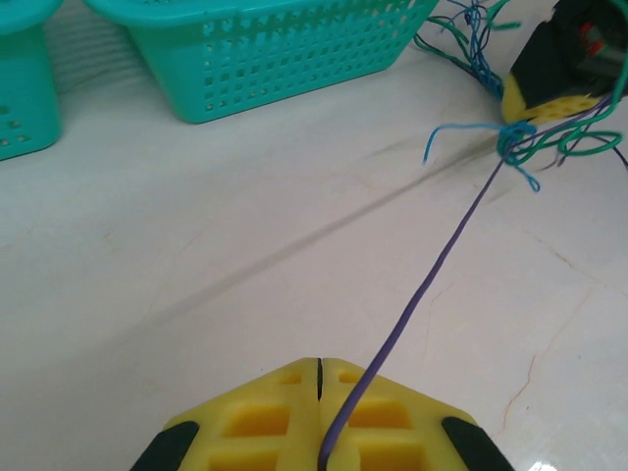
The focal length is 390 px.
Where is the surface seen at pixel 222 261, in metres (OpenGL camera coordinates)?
(-0.054, -0.016, -0.228)

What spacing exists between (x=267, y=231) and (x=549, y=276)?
18.7cm

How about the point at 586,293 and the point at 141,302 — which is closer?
the point at 141,302

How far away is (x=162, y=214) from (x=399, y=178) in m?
0.163

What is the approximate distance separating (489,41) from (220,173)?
0.310m

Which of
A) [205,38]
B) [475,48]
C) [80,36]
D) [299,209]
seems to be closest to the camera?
[205,38]

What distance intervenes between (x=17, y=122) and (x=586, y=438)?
35.7cm

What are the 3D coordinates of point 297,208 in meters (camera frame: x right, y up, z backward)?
(-0.011, 0.017, -0.254)

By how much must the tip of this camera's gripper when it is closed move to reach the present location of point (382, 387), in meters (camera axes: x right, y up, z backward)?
(0.012, 0.005, 0.018)

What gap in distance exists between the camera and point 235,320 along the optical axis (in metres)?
0.211

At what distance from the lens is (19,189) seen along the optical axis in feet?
0.766

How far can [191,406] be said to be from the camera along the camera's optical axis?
18.7cm

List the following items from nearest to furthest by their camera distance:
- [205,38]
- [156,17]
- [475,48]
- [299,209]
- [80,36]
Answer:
1. [156,17]
2. [205,38]
3. [299,209]
4. [80,36]
5. [475,48]

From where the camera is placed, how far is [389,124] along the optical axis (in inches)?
12.00

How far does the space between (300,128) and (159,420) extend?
0.690 ft

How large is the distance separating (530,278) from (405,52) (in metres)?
0.231

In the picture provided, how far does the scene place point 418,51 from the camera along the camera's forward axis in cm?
36.0

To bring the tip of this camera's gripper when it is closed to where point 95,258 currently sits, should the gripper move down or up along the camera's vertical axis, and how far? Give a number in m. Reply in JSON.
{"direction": "up", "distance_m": 0.021}

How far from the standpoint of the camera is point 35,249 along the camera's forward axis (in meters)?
0.216

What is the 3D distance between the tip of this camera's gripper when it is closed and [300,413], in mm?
27

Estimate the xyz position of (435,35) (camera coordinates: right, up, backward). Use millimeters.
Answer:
(119, 196, -377)

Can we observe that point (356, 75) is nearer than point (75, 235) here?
No

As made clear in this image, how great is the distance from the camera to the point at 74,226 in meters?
0.226

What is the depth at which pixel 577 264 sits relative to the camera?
0.260 m

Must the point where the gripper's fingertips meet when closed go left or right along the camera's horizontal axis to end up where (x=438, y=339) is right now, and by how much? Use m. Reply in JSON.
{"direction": "right", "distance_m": 0.069}

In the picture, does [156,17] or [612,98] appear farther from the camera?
[612,98]

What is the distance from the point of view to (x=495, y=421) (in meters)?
0.202
